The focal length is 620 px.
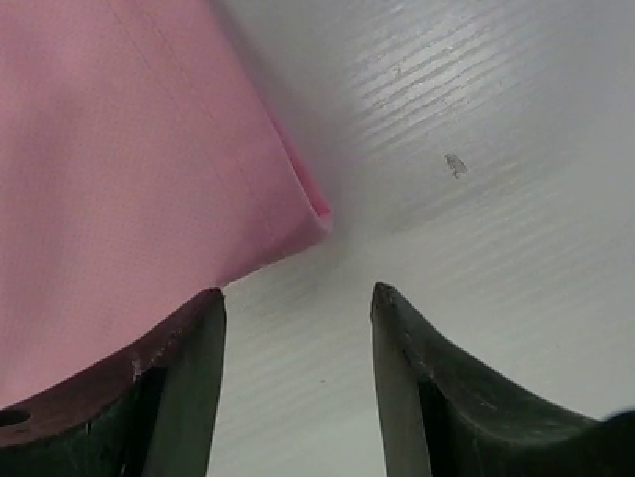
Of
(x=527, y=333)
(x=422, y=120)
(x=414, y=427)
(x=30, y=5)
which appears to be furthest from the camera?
(x=527, y=333)

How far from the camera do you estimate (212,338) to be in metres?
0.128

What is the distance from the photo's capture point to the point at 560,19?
5.58 inches

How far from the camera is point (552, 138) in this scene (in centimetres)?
15.6

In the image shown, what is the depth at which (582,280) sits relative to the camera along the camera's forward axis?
0.179 metres

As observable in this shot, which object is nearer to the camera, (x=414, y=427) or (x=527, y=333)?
(x=414, y=427)

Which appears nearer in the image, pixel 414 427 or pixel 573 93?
pixel 414 427

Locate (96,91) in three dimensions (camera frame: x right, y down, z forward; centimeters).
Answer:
(-5.0, -3.3, 13.9)

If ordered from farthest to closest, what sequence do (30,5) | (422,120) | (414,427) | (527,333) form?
(527,333), (422,120), (30,5), (414,427)

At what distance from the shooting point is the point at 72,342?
0.171 metres

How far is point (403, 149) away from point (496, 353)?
0.075 meters

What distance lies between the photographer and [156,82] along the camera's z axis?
139mm

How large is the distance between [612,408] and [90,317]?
0.167m

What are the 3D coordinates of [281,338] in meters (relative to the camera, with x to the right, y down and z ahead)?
(-0.010, 0.028, 0.178)

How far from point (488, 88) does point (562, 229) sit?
47mm

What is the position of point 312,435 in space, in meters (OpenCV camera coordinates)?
(-0.001, 0.062, 0.197)

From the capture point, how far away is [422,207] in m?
0.162

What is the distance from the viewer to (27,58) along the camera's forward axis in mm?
134

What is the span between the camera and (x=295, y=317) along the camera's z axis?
17.5cm

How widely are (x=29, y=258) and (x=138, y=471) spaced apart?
9.9 centimetres

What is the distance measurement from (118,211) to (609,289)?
0.458 ft

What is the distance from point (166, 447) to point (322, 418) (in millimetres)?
111

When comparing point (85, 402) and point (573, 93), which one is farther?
point (573, 93)
